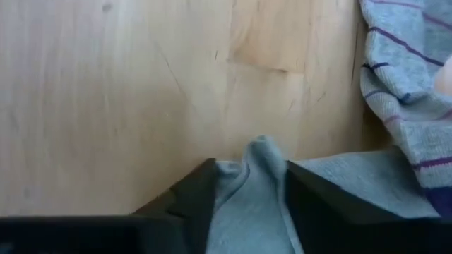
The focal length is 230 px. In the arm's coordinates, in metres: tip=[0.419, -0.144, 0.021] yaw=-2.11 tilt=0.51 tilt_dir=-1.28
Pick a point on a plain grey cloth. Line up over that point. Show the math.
Plain grey cloth: pixel (261, 152)
Going straight down, the gripper lands at: (249, 168)
Offset right in the picture ≈ 0.006 m
Offset up in the picture ≈ 0.007 m
Picture right, in the arm's axes = (cos(yaw), sin(yaw)) = (cos(-2.11), sin(-2.11)) = (-0.513, -0.858)
Picture up, in the arm's axes = (-sin(yaw), cos(yaw)) = (0.858, -0.513)
Move = offset right · picture right + offset up · picture up = 0.006 · (-0.513, -0.858) + 0.007 · (0.858, -0.513) = (0.003, -0.009) m
Goal = tip + move = (0.419, -0.144) + (0.003, -0.009) = (0.422, -0.153) m
Distance to move = √(0.003² + (-0.009)²) = 0.009 m
Lined up before moving (within 0.02 m)? 0.009 < 0.02, so yes
